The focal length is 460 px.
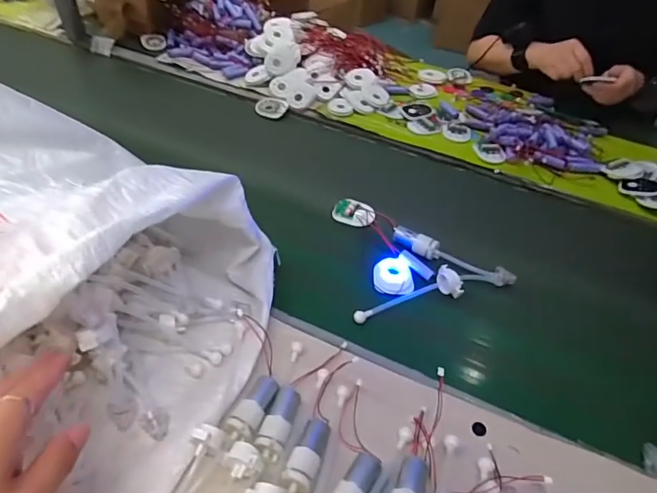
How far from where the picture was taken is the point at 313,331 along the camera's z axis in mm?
516

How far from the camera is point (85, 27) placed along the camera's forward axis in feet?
3.485

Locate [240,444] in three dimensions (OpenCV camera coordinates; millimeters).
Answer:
(-77, 173, 405)

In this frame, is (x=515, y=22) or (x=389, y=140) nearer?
(x=389, y=140)

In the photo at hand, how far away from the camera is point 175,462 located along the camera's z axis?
40.7 cm

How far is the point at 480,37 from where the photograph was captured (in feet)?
3.595

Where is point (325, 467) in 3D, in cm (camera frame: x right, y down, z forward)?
(-0.3, 19.0, 39.8)

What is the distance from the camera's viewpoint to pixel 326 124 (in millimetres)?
843

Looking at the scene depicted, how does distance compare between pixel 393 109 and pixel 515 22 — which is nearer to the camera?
pixel 393 109

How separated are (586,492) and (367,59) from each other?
85.7cm

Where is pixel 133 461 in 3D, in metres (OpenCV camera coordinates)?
(-0.171, 0.188, 0.405)

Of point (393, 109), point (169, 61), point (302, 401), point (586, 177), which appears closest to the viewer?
point (302, 401)

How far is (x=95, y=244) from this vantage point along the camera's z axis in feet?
1.143

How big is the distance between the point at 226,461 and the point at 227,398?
0.056 m

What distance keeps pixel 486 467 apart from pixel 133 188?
40.0 cm

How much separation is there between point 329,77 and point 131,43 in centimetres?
46.4

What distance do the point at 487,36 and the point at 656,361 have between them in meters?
0.768

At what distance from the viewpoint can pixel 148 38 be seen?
104.4cm

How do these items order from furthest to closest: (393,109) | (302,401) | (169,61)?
1. (169,61)
2. (393,109)
3. (302,401)

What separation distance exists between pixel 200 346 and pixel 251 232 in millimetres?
142

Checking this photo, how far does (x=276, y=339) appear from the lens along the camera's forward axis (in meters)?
0.501

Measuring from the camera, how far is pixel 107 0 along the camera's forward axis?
3.408ft

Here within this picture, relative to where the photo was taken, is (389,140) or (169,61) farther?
(169,61)
